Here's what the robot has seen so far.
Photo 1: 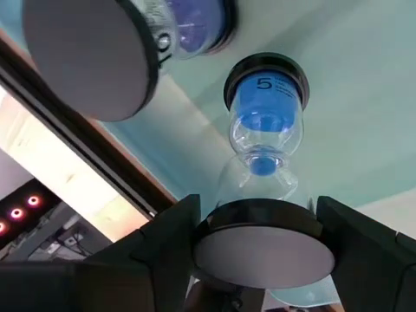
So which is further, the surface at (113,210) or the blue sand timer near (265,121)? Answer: the surface at (113,210)
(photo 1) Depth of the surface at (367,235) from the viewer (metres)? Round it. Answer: 0.07 metres
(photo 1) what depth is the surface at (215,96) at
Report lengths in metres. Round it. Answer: 0.20 metres
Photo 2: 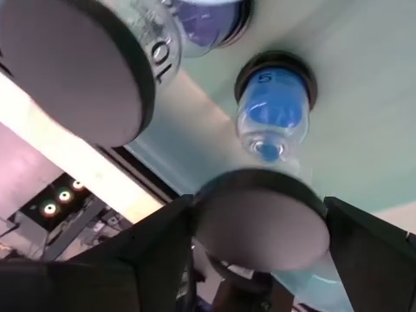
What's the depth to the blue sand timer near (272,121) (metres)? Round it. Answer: 0.12 metres
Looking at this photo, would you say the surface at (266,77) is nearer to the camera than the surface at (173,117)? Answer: yep
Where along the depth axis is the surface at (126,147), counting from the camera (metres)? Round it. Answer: 0.25 metres
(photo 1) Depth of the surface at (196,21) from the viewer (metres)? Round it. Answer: 0.14 metres
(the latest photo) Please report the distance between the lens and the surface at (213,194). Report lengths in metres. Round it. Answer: 0.08 metres
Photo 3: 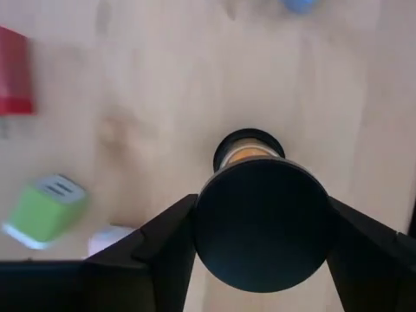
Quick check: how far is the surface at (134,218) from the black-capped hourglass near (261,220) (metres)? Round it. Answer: 0.15 metres
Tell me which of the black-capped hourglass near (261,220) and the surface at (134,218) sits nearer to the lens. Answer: the black-capped hourglass near (261,220)
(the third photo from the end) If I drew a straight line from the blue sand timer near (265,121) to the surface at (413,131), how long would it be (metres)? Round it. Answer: 0.11 metres
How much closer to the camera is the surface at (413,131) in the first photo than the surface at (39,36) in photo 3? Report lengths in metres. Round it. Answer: 0.05 metres
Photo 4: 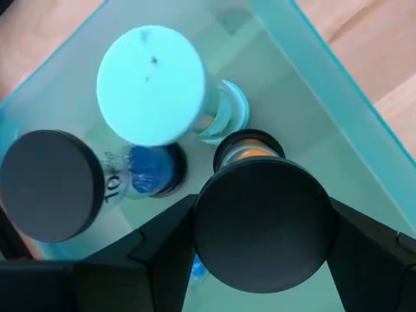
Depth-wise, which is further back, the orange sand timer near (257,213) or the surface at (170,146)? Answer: the surface at (170,146)
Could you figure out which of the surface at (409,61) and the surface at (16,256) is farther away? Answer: the surface at (16,256)
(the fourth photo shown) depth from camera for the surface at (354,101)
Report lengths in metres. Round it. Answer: 0.17 metres
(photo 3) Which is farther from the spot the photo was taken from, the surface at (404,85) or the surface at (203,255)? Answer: the surface at (404,85)
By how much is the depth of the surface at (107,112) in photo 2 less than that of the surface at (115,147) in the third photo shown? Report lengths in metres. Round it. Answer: 0.13 metres
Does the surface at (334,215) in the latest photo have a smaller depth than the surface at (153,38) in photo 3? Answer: yep
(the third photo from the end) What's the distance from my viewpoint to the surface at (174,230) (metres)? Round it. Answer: 0.08 metres
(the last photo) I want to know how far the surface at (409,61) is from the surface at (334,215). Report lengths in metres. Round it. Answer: 0.14 metres
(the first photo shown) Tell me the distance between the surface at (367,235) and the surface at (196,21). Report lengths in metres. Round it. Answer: 0.12 metres
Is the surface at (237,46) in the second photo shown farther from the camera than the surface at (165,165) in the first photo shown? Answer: nope
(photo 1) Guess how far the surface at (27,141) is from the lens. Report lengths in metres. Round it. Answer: 0.31 metres
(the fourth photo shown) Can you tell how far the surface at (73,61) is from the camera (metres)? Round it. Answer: 0.23 metres
